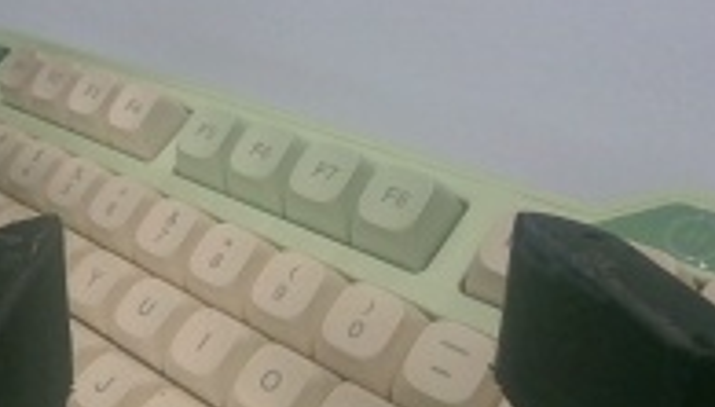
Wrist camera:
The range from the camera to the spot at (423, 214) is 165 millimetres.
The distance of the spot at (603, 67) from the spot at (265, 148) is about 105 millimetres.
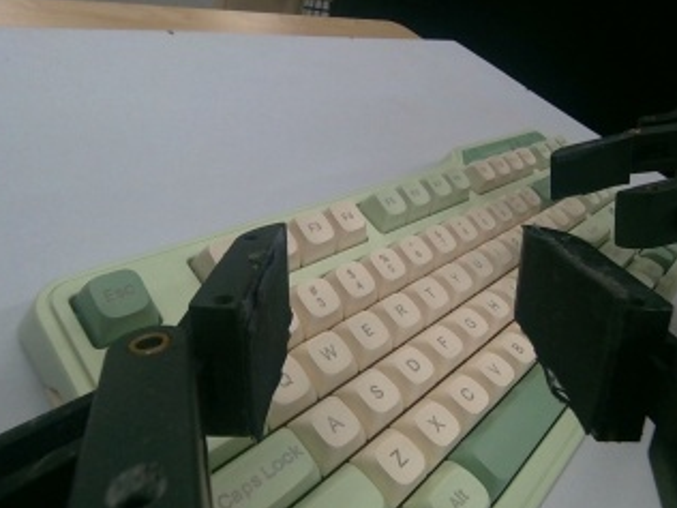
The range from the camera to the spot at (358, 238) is 198 millimetres.
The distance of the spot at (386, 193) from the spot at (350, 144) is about 117 millimetres.
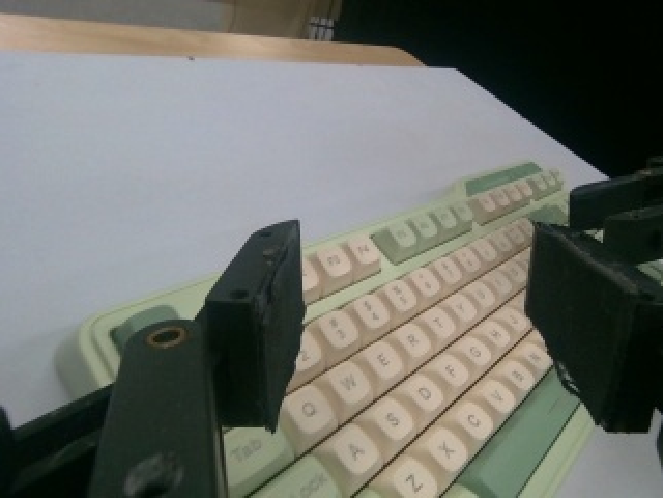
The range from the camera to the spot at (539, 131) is 550 millimetres.
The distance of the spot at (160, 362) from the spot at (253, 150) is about 255 millimetres.
